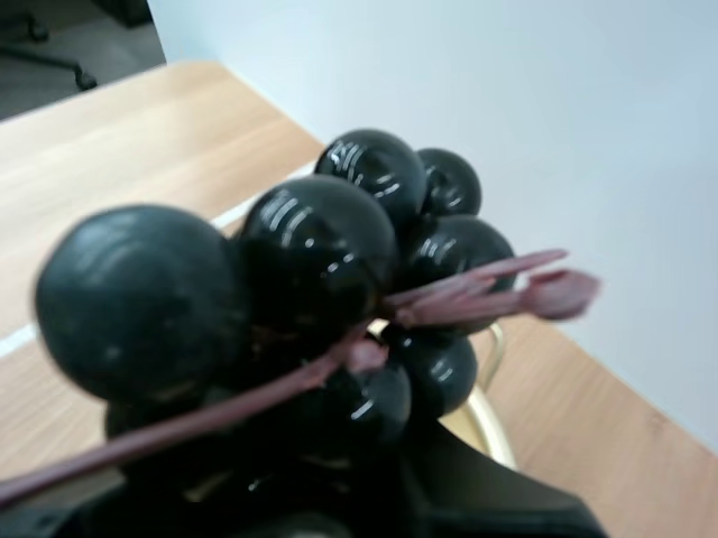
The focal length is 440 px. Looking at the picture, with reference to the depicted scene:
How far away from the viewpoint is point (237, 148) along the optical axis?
42.6 centimetres

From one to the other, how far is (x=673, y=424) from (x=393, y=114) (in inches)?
11.82

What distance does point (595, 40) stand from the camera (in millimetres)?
204

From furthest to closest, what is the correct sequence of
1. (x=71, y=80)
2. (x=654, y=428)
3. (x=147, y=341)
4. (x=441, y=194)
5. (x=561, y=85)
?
(x=71, y=80)
(x=654, y=428)
(x=561, y=85)
(x=441, y=194)
(x=147, y=341)

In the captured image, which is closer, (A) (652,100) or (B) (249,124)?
(A) (652,100)

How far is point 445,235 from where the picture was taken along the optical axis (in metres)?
0.085

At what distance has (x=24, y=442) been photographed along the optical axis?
0.835 ft

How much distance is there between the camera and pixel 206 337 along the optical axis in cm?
6.1

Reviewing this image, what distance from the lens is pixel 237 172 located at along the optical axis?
0.408 metres

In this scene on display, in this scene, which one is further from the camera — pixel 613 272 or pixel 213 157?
pixel 213 157

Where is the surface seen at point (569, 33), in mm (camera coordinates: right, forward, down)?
(101, 210, -117)

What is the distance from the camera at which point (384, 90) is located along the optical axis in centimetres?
31.9

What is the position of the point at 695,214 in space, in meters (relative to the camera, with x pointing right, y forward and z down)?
(0.167, 0.215, -0.029)

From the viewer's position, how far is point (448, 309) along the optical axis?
0.261 ft

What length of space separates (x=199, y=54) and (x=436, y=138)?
0.341 meters

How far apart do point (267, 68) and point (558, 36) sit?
282 millimetres

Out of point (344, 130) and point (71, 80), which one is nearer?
point (344, 130)

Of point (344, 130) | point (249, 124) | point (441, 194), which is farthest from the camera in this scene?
point (249, 124)

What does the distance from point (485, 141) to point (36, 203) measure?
36.2 centimetres

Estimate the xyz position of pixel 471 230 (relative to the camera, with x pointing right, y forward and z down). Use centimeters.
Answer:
(2.2, 8.6, -0.9)

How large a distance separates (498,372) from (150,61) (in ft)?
5.656

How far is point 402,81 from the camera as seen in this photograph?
30.2 cm

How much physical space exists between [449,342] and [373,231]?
0.101 feet
